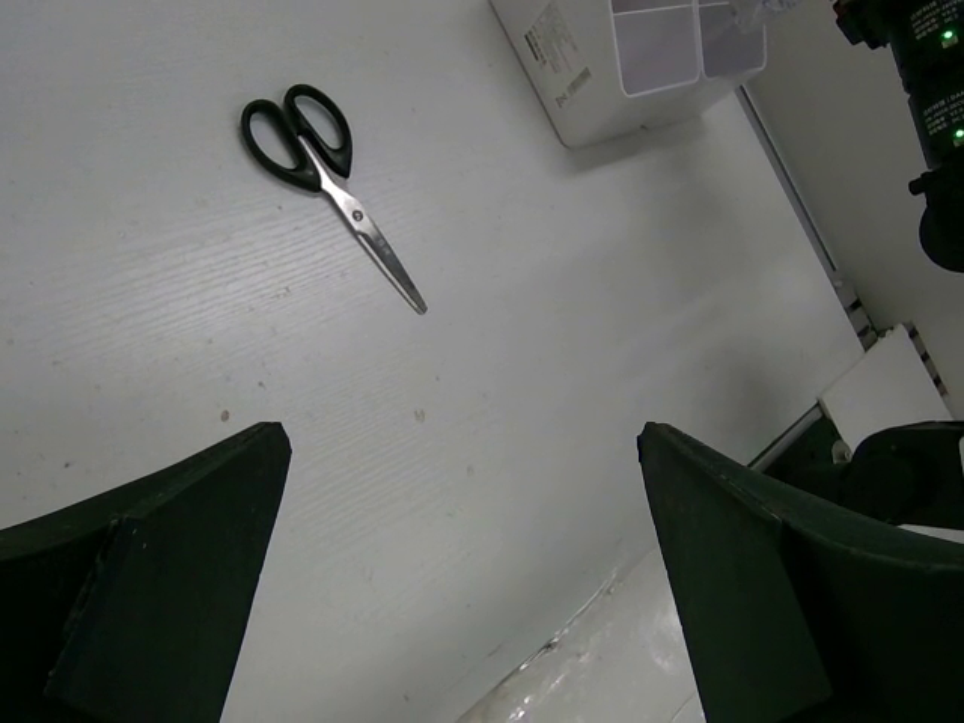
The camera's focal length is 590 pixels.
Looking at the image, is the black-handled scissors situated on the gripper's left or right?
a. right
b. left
b. left
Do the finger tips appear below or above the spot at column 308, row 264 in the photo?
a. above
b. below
b. below
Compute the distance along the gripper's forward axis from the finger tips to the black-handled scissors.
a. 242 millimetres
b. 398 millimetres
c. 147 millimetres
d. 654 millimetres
a. 242 millimetres
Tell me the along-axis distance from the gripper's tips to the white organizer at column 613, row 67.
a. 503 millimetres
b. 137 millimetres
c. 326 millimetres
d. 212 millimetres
c. 326 millimetres
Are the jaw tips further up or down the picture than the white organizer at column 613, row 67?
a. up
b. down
b. down
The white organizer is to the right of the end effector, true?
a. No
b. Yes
b. Yes
